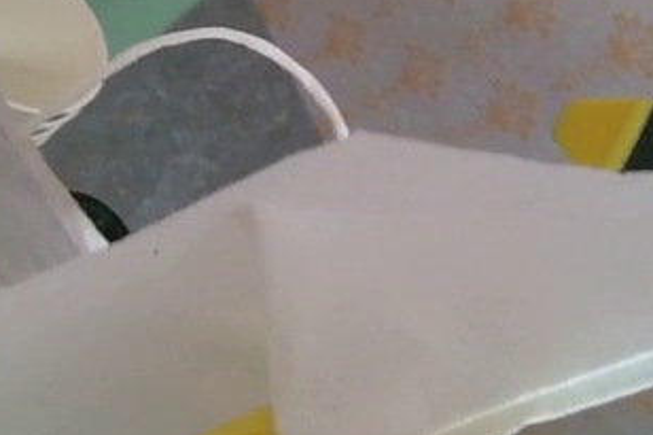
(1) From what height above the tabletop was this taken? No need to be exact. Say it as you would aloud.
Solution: four hundred eighty-six millimetres
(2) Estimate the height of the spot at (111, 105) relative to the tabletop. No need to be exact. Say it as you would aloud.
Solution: zero millimetres
